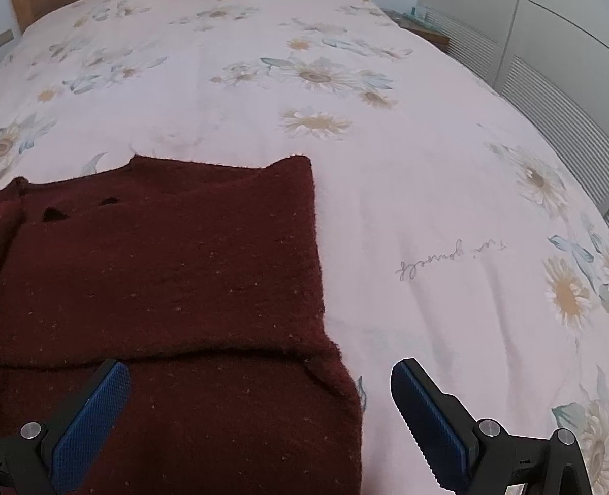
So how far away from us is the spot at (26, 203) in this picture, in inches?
10.0
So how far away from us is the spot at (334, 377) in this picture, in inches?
7.2
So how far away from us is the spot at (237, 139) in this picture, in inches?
13.1
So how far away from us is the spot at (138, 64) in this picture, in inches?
20.1
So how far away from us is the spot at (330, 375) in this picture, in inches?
7.3
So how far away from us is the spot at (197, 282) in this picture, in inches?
8.2
